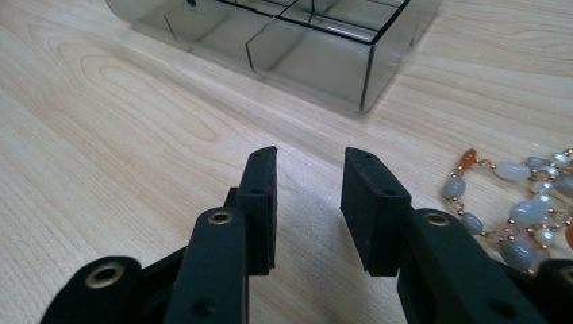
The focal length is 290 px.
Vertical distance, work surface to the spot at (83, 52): 0.0 centimeters.
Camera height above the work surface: 10.7 centimeters.
